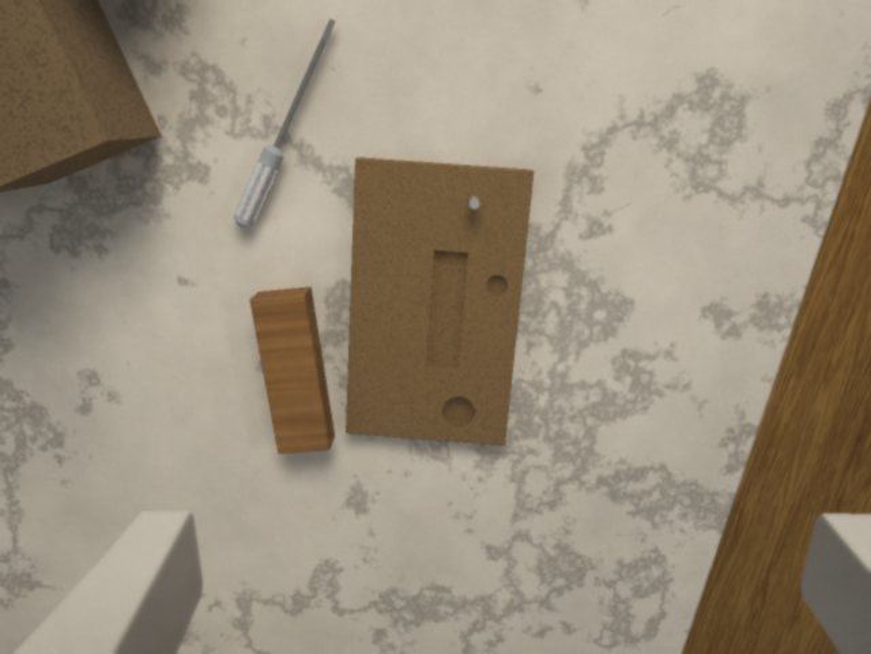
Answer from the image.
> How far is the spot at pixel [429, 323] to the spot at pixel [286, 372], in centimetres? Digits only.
7.9
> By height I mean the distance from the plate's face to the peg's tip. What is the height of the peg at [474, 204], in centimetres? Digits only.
1.2
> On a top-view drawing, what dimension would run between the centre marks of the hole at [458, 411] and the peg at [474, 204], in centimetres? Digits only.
11.4
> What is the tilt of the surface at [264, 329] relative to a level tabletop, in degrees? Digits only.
0
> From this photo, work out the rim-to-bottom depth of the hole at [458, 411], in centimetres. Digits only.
0.5
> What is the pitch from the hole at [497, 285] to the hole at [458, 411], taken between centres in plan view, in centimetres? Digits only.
7.3
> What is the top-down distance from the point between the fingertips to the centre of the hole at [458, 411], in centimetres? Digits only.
9.5
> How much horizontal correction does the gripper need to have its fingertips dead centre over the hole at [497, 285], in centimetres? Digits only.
2.7
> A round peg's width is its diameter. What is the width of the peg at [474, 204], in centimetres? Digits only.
0.5
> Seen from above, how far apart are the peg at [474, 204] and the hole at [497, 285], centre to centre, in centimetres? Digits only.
4.5
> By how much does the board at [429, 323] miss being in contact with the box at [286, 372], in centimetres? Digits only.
0.8
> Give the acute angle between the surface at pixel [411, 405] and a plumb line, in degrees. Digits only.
90
